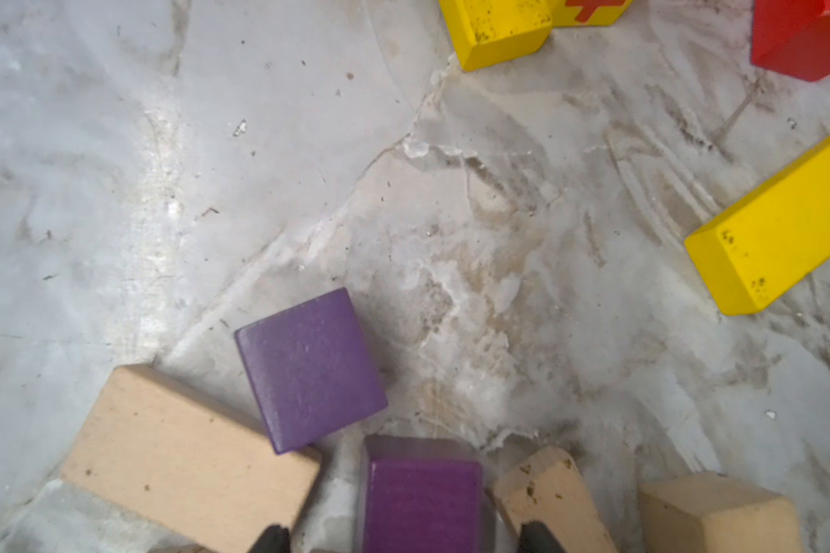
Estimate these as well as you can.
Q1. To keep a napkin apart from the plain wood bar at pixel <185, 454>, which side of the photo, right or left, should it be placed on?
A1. right

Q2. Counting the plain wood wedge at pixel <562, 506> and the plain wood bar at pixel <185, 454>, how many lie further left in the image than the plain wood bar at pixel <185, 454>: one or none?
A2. none

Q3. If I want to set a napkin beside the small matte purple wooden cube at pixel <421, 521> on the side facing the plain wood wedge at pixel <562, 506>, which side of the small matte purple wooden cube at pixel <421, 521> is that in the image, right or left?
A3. right

